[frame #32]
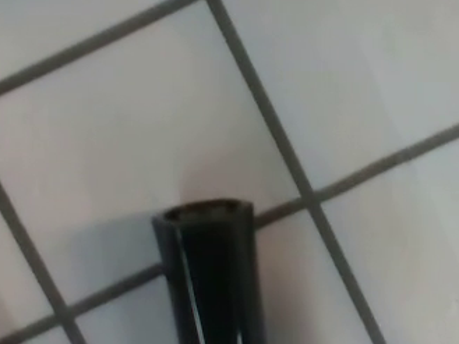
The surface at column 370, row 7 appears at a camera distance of 5.5 inches.
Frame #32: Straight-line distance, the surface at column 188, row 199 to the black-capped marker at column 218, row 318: 0.9 inches.
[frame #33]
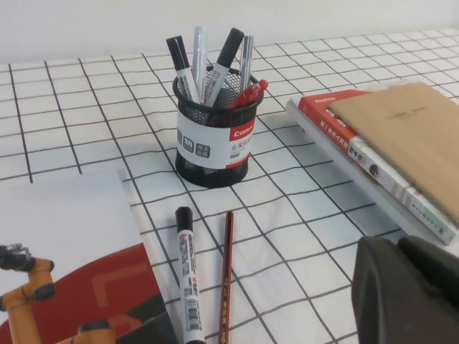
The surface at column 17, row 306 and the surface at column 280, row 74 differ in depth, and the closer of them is the surface at column 17, row 306.
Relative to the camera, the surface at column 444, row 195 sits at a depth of 15.4 inches.
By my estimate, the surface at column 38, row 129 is 20.3 inches from the camera.
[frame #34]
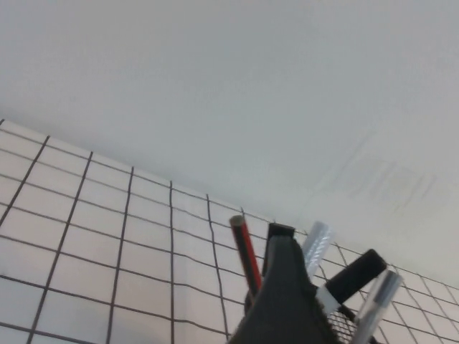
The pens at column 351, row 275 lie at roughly 10.2 inches from the camera.
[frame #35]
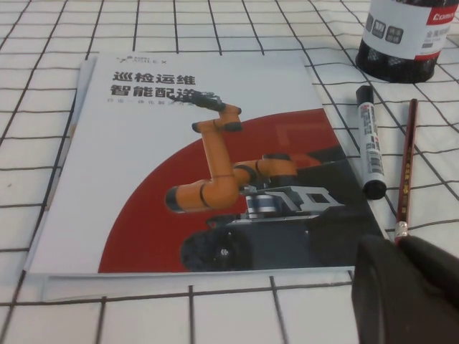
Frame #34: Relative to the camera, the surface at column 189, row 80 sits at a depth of 18.8 inches.
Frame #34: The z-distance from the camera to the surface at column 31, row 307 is 11.5 inches.
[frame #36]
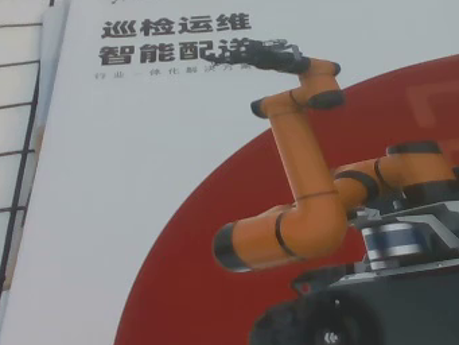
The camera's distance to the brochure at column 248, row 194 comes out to 12.8 inches.
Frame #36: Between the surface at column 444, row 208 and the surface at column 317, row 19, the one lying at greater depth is the surface at column 317, row 19.
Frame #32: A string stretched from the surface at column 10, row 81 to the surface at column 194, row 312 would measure 2.0 inches.
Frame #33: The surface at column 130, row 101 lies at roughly 23.0 inches from the camera.
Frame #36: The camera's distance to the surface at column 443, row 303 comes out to 10.6 inches.
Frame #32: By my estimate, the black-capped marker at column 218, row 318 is 5.2 inches from the camera.
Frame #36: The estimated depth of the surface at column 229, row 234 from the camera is 12.1 inches.
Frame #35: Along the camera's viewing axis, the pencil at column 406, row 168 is 13.1 inches out.
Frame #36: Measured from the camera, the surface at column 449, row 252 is 11.3 inches away.
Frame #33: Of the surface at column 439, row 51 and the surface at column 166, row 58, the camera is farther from the surface at column 439, row 51.
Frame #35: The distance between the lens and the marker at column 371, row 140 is 13.5 inches.
